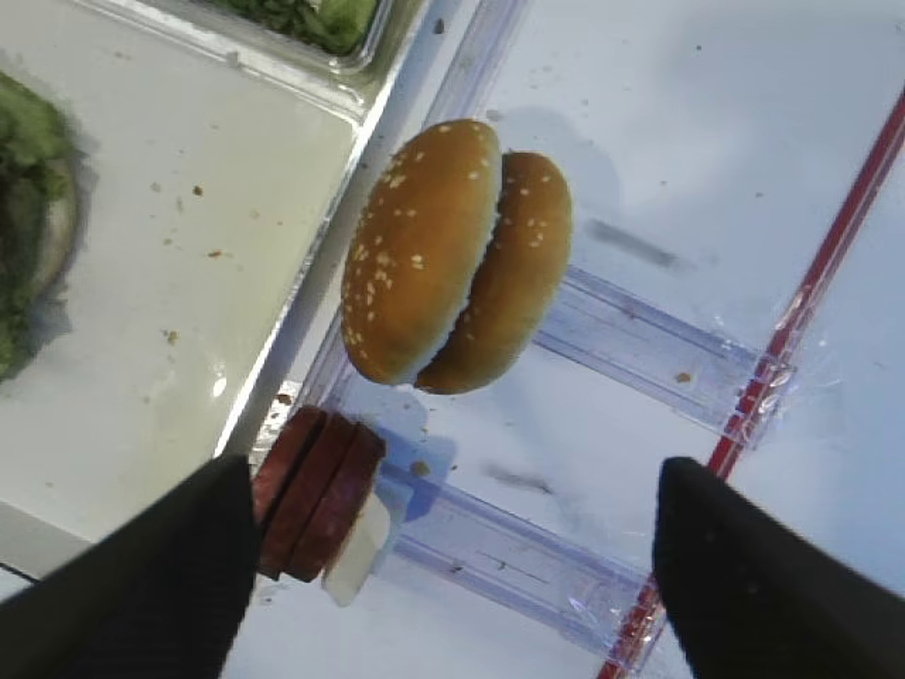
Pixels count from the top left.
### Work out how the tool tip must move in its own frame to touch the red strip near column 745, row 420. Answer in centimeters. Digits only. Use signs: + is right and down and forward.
12.5, 7.5, 16.0

